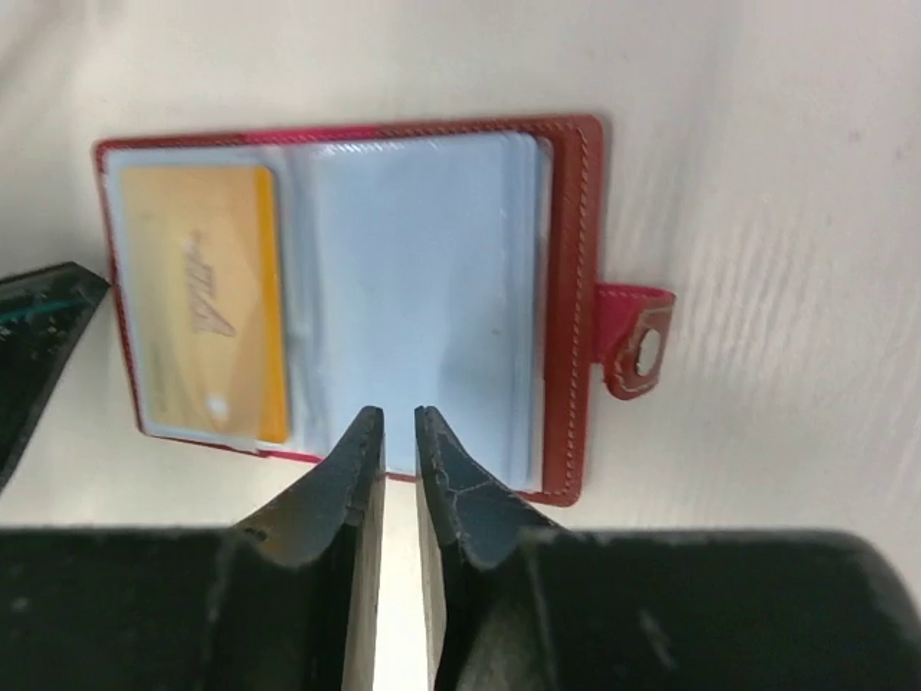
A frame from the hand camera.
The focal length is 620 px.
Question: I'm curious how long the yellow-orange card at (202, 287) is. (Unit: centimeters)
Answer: It measures roughly 8.5 cm.

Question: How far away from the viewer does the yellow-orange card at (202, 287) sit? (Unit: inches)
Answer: Its depth is about 7.6 in.

